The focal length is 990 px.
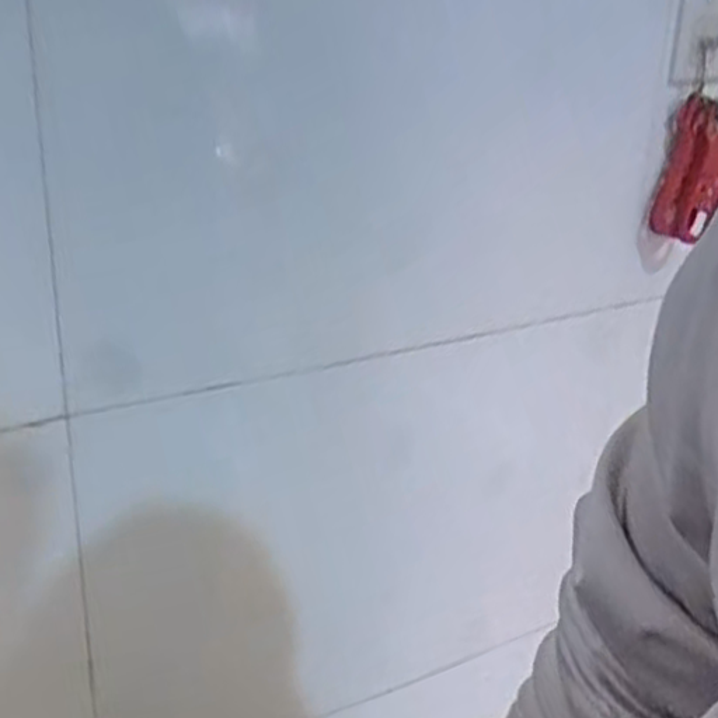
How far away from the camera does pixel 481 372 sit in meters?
0.733

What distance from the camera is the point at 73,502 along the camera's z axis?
1.942 ft

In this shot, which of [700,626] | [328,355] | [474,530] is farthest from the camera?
[474,530]

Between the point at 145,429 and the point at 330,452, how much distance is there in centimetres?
15.1

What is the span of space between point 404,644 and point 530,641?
13.5 centimetres

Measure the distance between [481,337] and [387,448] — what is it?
0.105 meters

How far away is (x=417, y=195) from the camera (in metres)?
0.596

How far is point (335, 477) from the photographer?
0.709 metres

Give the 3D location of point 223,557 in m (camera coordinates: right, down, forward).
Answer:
(-0.095, 0.139, 0.680)

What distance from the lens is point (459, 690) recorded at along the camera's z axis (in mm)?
833

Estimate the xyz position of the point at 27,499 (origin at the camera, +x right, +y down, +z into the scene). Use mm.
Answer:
(-194, 82, 570)

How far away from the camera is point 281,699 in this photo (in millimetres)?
731

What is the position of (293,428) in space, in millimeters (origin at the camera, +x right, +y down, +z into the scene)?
(-44, 47, 663)

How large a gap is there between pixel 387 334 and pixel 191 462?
0.154 meters

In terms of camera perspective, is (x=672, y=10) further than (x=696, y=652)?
Yes

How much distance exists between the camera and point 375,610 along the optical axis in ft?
2.522

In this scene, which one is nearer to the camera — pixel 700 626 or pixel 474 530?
pixel 700 626

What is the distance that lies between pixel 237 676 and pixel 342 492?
0.155 meters

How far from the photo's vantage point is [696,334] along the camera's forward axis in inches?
10.05

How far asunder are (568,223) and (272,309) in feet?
0.845

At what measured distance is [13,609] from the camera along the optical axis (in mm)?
595

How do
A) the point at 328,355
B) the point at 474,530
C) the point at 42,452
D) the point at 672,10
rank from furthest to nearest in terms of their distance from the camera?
the point at 474,530
the point at 672,10
the point at 328,355
the point at 42,452
